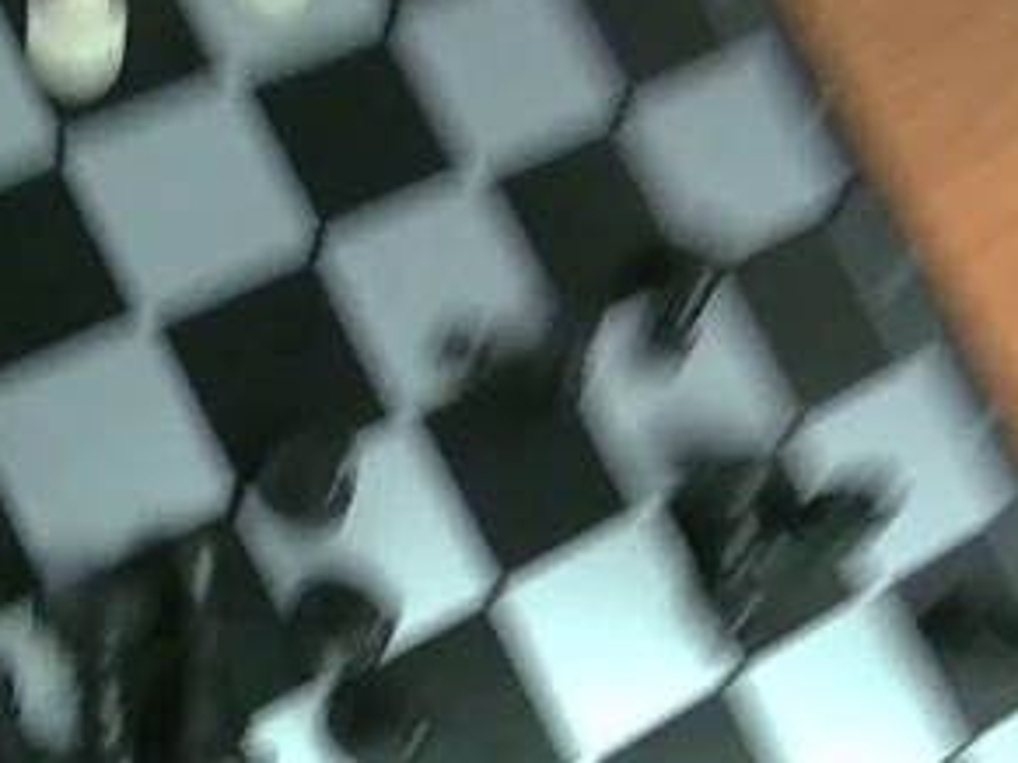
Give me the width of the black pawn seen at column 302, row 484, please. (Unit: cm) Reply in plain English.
Maybe 1.4 cm.
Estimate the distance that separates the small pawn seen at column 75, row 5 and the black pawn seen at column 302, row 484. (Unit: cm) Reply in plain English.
~8.1 cm
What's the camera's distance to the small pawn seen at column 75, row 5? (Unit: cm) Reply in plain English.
About 21.0 cm.
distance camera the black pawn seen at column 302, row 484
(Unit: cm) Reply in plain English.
About 21.2 cm.
